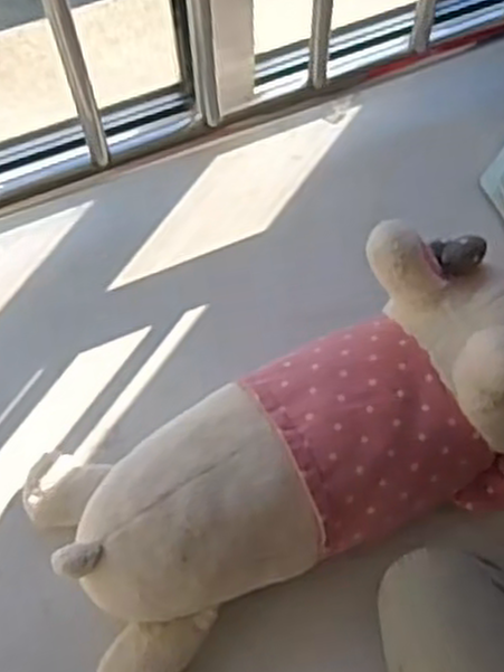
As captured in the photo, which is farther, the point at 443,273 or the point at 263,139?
the point at 263,139

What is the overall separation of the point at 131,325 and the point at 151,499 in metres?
0.300

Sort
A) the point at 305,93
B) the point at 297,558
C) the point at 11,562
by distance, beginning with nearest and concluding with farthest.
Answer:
the point at 297,558
the point at 11,562
the point at 305,93

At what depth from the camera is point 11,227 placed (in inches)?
40.74

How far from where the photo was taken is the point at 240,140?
1079 mm

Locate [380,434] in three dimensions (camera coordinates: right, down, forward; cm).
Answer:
(12.0, 9.2, 82.3)

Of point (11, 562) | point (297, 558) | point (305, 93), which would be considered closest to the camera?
point (297, 558)

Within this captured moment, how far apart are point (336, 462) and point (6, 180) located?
0.469m

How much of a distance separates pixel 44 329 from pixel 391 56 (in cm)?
51.2

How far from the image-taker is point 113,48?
3.997ft

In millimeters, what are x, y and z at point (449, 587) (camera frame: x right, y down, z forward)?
(171, 217, 757)

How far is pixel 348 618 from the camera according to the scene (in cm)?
87.8

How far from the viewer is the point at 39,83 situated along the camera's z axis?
1202mm

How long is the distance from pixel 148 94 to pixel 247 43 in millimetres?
205

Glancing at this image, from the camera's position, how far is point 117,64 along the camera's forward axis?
1207 millimetres

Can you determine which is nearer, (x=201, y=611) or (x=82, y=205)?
(x=201, y=611)

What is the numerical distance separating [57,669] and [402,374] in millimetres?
449

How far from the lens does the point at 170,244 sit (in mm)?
1048

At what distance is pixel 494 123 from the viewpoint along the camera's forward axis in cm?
126.5

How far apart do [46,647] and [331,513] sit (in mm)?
324

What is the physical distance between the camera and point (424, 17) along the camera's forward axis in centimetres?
98.0

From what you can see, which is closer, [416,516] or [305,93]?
[416,516]

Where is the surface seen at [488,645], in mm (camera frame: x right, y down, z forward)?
(192, 250, 707)
